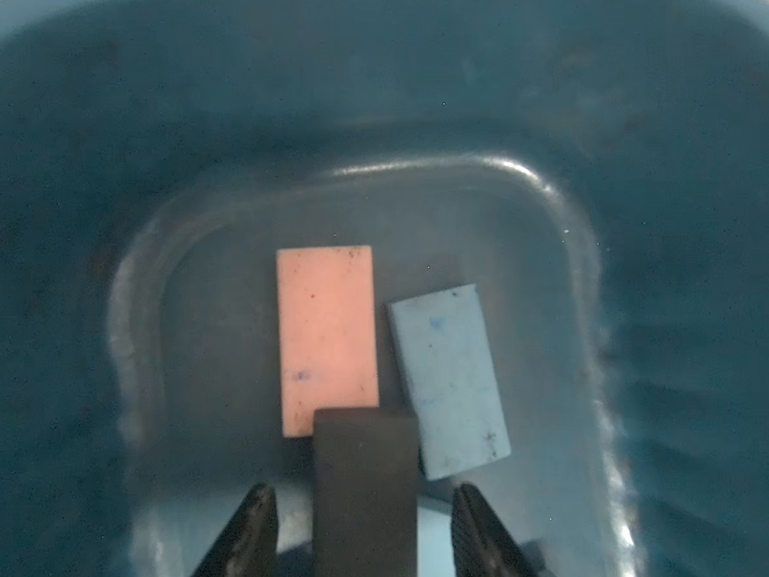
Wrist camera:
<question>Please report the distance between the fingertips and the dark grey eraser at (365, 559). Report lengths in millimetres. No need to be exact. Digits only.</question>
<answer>16</answer>
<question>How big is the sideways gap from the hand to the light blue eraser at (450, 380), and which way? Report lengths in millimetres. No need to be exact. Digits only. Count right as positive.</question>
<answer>22</answer>
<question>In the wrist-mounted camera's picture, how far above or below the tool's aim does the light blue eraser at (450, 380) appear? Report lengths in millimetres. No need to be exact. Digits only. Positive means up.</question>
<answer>8</answer>
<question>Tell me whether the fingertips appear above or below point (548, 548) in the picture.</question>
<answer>above</answer>
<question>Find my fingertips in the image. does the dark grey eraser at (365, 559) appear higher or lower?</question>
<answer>lower</answer>
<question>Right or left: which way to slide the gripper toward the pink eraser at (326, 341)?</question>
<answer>left</answer>
